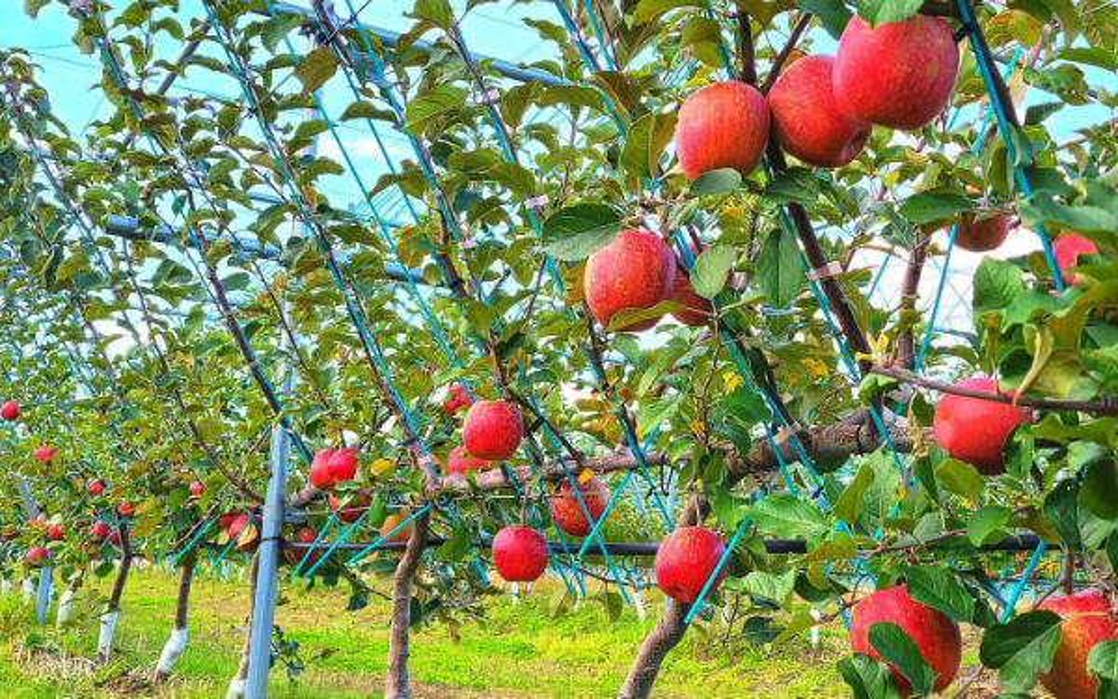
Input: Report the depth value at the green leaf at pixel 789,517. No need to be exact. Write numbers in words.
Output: One hundred eight centimetres.
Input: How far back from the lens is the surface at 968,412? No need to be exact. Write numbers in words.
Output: Ninety-seven centimetres.
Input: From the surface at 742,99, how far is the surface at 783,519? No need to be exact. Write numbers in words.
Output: Thirty-nine centimetres.
